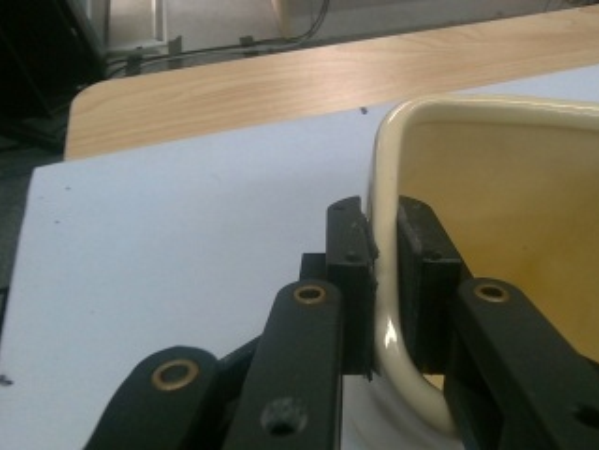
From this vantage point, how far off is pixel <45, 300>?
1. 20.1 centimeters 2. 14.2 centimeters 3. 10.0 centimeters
1
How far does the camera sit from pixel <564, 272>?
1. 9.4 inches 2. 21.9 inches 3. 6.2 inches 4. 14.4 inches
3
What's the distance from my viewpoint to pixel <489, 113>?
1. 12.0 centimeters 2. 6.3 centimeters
1
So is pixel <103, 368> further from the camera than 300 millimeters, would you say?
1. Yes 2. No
2
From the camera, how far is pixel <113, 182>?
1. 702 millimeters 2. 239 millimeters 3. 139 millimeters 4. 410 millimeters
2
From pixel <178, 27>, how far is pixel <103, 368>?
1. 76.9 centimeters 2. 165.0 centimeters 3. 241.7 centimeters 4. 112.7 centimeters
2
